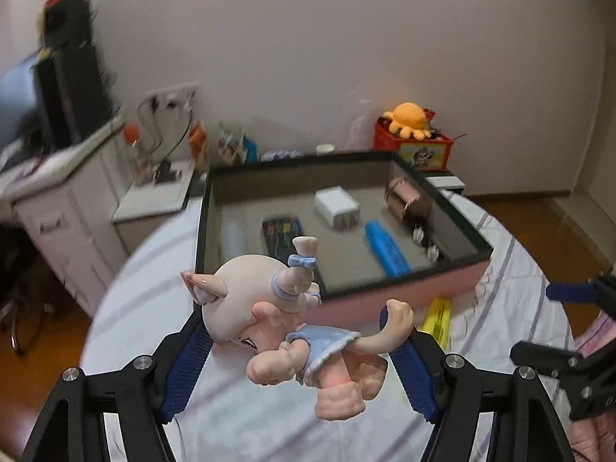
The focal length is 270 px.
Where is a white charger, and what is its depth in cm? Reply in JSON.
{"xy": [338, 208], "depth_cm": 32.1}
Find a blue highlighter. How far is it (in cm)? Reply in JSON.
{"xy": [379, 240], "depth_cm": 28.9}
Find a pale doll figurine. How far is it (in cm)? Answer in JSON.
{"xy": [347, 376], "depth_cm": 7.7}
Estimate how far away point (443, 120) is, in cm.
119.1
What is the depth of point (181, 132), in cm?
104.3
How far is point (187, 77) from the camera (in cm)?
91.6
